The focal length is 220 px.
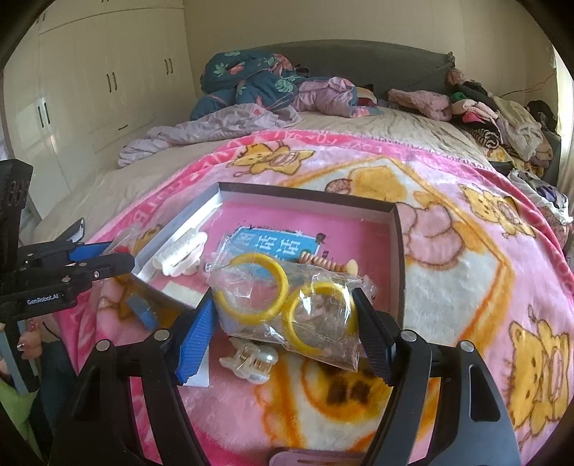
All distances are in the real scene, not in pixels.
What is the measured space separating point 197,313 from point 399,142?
2.456 ft

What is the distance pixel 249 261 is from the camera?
0.12m

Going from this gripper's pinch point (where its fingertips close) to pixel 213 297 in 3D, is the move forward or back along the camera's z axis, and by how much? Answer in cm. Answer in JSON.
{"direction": "back", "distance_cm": 2.3}

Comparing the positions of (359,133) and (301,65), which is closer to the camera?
(359,133)

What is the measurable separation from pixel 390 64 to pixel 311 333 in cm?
205.7

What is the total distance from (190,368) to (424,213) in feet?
1.27

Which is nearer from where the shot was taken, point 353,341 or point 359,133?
point 353,341

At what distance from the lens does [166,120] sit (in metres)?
2.08

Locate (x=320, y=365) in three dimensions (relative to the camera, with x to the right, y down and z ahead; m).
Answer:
(0.032, 0.116, 0.171)

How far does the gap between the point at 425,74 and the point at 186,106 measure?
269.1cm

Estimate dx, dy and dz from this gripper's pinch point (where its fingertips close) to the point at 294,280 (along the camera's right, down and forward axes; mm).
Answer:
(4, -13, -16)

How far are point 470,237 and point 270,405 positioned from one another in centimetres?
36.7

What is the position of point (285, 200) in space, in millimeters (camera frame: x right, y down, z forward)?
(0, -55, 349)

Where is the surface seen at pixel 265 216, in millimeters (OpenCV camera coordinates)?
(-30, -30, 343)

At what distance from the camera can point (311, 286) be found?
0.11 meters

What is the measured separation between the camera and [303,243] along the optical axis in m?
0.28

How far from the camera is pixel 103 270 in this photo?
0.12m

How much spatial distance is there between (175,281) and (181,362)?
21.6 centimetres

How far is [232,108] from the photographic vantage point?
92.9 centimetres

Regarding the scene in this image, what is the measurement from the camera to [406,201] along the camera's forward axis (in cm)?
35.5

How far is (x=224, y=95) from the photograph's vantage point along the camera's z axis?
42.59 inches

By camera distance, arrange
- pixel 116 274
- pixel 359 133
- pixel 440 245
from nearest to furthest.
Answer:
pixel 116 274 < pixel 440 245 < pixel 359 133

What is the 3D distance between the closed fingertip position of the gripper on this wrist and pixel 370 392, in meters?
0.13

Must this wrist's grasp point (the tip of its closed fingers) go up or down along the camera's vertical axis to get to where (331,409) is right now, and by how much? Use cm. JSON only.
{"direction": "down", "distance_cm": 11.2}

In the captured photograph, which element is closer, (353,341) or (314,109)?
(353,341)

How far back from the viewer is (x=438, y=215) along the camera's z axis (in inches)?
12.47

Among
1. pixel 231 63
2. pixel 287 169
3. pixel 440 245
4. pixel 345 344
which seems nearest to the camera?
pixel 345 344
